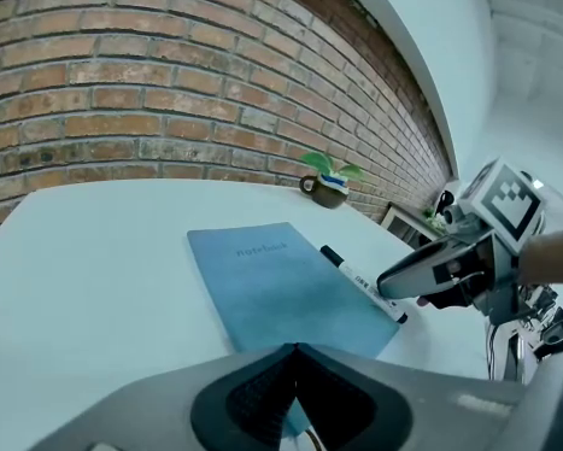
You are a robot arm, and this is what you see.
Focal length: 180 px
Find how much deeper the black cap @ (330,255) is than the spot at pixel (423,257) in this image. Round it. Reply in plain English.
The extra depth of the black cap @ (330,255) over the spot at pixel (423,257) is 7 centimetres.
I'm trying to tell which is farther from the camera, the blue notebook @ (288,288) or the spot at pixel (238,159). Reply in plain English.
Between the blue notebook @ (288,288) and the spot at pixel (238,159), the greater distance from the camera belongs to the spot at pixel (238,159).
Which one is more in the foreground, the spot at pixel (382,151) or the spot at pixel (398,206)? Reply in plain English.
Between the spot at pixel (382,151) and the spot at pixel (398,206), the lens is nearest to the spot at pixel (382,151).
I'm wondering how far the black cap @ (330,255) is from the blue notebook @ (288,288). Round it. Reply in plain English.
The black cap @ (330,255) lies at a distance from the blue notebook @ (288,288) of about 10 centimetres.
